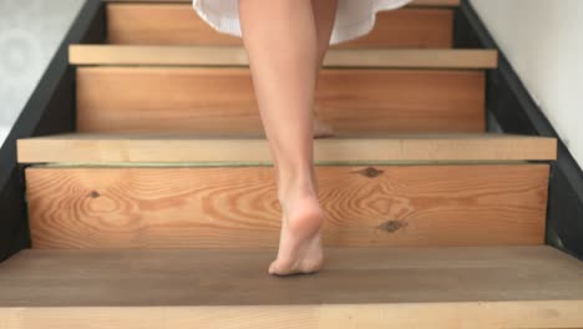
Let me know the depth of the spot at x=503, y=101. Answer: Its depth is about 1.74 m.
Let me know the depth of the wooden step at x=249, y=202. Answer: Its depth is about 1.49 m.
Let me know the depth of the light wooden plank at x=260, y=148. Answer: Its depth is about 1.49 m.
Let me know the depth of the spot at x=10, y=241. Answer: Its depth is about 1.44 m.
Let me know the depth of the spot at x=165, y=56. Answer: Its depth is about 1.75 m.
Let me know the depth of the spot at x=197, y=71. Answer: Its depth is about 1.75 m.
